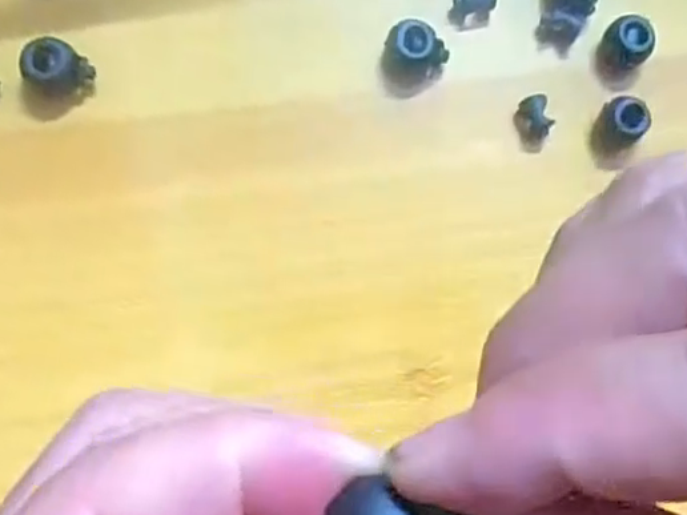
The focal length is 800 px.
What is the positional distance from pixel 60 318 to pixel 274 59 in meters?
0.101

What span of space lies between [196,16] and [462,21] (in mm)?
83

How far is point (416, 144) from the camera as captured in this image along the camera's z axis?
0.247 metres

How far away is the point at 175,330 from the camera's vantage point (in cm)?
24.2

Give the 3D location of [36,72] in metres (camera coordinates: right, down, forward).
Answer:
(-0.087, -0.053, 0.235)

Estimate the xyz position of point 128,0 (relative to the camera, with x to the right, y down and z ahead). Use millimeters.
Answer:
(-65, -79, 250)

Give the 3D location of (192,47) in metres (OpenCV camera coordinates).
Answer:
(-0.046, -0.065, 0.250)

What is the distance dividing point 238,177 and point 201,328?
0.154 feet

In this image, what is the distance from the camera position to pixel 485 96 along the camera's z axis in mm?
253

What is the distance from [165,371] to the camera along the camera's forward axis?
240 mm

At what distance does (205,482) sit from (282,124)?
0.162m

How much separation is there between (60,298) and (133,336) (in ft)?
0.079

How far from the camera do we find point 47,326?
0.792 ft

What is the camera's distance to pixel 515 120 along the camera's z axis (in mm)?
251

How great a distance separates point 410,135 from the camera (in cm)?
24.8

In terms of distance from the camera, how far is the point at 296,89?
9.82 inches

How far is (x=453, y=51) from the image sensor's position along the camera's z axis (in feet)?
0.832

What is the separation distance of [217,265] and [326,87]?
0.211 feet
